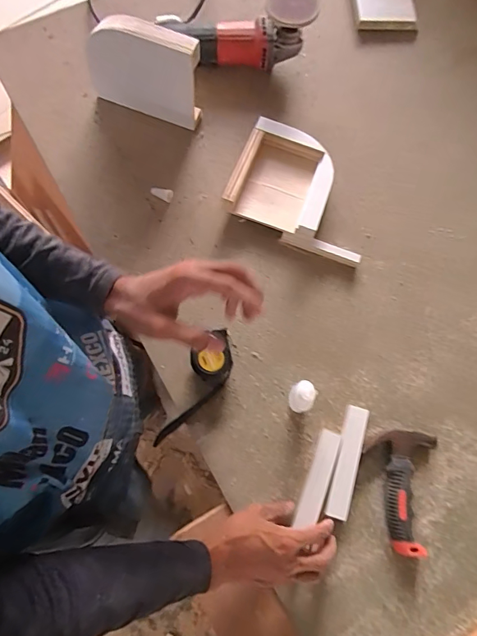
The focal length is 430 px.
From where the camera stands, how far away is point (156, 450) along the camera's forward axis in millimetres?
1327

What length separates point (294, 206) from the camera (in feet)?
2.232

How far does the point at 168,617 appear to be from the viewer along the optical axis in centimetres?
119.3

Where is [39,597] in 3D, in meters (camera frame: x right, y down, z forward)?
(-0.178, 0.249, 0.384)

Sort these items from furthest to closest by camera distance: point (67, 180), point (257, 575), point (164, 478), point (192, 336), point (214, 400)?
1. point (164, 478)
2. point (67, 180)
3. point (214, 400)
4. point (257, 575)
5. point (192, 336)

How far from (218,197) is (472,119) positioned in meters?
0.460

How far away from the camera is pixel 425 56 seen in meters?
0.771

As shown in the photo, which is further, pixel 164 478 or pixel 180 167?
pixel 164 478

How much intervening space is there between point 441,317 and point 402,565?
353 millimetres

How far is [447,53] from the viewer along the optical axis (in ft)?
2.459

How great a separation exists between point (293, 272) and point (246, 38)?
40.1 centimetres

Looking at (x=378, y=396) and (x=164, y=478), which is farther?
(x=164, y=478)

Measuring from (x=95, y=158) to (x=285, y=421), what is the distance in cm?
52.0

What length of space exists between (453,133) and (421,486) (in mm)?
582

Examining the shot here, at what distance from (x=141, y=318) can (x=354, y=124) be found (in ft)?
1.829

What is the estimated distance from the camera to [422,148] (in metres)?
0.739

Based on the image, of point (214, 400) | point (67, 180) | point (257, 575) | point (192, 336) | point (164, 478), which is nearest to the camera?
point (192, 336)

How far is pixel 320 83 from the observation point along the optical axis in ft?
2.552

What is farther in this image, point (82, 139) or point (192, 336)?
point (82, 139)

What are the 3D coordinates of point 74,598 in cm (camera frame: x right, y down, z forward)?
(-15.0, 25.7, 39.5)

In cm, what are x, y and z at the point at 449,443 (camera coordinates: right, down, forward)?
(30.0, 17.8, 61.3)

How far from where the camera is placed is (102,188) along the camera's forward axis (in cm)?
69.6

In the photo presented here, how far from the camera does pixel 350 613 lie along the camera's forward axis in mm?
551
